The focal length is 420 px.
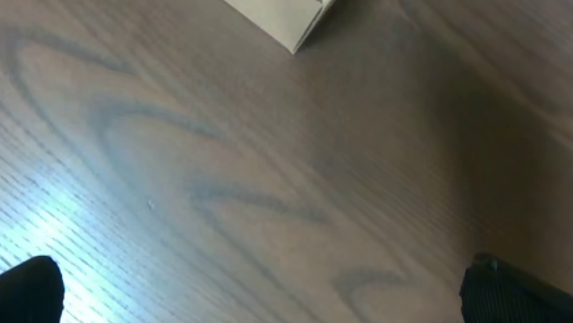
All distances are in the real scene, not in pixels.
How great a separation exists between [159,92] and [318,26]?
0.143m

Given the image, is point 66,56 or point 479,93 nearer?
point 66,56

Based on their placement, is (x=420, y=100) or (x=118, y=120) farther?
(x=420, y=100)

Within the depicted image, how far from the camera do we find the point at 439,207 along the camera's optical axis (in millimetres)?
360

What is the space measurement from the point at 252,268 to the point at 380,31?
0.731 feet

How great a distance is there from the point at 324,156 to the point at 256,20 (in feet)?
0.405

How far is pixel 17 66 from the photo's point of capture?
0.307 metres

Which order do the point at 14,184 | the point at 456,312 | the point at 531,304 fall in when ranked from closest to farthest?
the point at 531,304
the point at 14,184
the point at 456,312

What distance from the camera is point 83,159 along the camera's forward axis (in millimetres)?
314

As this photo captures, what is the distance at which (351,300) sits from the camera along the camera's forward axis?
0.345 metres

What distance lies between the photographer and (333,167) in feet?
1.137

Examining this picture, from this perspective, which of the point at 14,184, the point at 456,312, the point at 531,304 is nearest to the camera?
the point at 531,304

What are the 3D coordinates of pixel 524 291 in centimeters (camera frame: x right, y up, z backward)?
(4.2, -2.3, -7.9)

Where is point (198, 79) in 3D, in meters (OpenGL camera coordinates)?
(-0.071, 0.066, -0.331)

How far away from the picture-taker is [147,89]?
0.324m

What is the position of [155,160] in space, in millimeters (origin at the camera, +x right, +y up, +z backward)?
(-103, 1, -323)

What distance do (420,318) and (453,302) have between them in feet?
0.102

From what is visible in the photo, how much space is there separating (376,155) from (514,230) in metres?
0.135

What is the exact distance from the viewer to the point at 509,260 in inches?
14.50

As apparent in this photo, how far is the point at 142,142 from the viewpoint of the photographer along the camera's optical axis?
1.056 feet

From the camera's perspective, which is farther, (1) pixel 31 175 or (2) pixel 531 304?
(1) pixel 31 175

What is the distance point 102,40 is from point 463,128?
1.012 ft

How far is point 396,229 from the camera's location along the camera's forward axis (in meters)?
0.353
